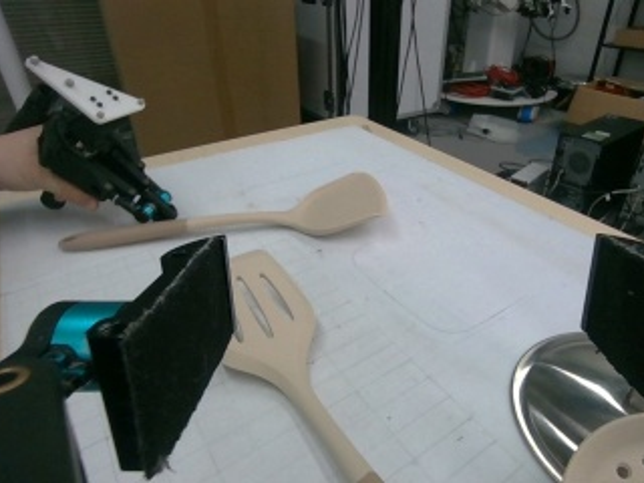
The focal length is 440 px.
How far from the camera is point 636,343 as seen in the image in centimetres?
7.7

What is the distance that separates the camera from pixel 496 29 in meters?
2.700

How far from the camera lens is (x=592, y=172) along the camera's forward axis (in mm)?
1468

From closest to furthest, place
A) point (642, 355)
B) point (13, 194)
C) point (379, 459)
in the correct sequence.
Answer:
point (642, 355) < point (379, 459) < point (13, 194)

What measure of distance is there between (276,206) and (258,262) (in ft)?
0.579

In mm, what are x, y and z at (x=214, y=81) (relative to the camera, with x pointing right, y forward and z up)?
(-447, 1876, 671)

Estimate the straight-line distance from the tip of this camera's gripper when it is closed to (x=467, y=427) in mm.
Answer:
200

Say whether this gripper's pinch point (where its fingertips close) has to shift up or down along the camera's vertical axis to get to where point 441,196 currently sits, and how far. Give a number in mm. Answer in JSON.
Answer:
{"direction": "up", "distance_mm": 61}

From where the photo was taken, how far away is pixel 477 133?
8.289 ft

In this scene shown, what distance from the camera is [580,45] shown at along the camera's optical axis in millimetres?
2794

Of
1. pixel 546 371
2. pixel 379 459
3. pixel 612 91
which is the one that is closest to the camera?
pixel 379 459

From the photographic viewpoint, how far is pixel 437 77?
2420 millimetres

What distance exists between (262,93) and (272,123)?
147mm

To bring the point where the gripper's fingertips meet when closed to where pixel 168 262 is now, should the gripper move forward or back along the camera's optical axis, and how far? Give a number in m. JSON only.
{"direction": "back", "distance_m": 0.025}

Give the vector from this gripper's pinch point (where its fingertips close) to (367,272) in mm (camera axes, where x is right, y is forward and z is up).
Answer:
(23, 289, -22)

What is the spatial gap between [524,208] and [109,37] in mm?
1711

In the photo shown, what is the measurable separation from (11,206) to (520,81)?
2915 millimetres

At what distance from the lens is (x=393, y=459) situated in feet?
0.818

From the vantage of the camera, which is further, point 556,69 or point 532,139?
point 556,69

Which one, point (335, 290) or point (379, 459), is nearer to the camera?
point (379, 459)

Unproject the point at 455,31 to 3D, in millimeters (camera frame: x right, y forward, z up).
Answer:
(885, 2807, 1392)

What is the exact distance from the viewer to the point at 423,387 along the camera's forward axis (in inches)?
11.41

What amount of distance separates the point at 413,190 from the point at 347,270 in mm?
184

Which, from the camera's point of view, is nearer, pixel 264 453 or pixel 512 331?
pixel 264 453

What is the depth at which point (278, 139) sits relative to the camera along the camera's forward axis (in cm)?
70.7

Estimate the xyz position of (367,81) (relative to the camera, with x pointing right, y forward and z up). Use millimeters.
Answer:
(174, 1650, 608)

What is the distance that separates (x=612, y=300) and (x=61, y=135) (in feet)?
1.535
